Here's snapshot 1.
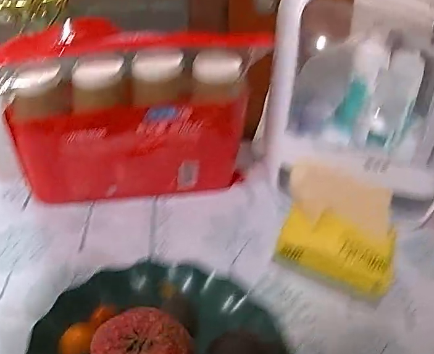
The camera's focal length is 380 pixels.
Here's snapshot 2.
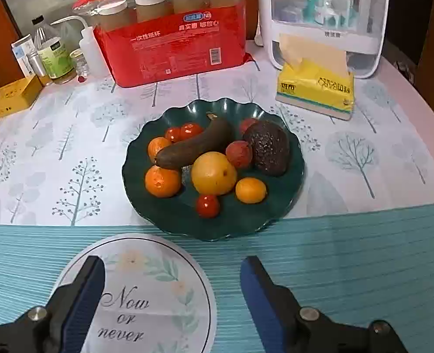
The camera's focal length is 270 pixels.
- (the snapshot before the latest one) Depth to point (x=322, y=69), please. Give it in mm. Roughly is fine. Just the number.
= 437
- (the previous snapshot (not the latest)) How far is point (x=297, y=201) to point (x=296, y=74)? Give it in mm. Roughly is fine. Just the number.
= 139
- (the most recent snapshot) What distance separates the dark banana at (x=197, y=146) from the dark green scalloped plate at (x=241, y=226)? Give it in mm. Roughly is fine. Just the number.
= 110
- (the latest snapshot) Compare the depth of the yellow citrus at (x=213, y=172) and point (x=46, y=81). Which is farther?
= point (x=46, y=81)
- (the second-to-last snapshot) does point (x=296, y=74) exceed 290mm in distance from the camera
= yes
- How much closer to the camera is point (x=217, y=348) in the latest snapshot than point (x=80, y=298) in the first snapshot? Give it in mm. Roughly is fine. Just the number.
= 107
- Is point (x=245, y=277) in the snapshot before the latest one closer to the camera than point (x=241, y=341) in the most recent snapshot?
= no
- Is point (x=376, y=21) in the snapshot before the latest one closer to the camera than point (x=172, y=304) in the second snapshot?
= no
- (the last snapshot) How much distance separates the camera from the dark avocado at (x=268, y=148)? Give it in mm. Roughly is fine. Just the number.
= 312
